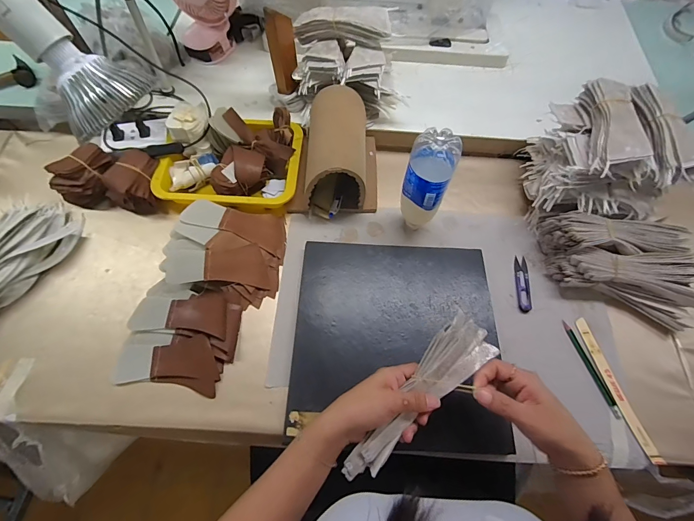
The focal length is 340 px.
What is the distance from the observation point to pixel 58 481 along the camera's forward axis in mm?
552

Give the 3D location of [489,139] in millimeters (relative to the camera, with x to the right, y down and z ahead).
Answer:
(286, -243, 689)

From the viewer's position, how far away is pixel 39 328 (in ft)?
1.76

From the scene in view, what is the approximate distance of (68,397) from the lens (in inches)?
19.31

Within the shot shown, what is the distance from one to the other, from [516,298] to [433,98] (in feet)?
1.56

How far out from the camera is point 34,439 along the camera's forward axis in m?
0.51

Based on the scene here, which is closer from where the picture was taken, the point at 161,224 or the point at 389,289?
the point at 389,289

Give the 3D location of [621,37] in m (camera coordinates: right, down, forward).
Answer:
(0.643, -0.522, 0.801)

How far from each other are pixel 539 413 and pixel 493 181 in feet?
1.50

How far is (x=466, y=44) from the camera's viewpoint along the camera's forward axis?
75.7cm

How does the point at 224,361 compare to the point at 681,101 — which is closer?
the point at 224,361

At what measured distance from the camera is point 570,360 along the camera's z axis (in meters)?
0.52

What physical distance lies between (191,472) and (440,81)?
53.90 inches

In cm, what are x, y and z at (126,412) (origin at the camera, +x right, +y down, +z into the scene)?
(-31.3, 21.6, 48.7)

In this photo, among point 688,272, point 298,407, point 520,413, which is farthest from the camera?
point 688,272

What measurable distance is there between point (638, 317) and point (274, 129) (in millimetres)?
705

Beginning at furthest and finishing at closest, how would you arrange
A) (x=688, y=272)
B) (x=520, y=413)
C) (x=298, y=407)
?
(x=688, y=272)
(x=298, y=407)
(x=520, y=413)

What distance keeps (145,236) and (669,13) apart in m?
1.31

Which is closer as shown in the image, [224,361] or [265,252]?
[224,361]

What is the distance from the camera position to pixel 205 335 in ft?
1.70

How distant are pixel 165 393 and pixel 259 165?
1.295 feet

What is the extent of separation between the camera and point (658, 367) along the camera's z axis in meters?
0.52

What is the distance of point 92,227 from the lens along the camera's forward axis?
2.016ft
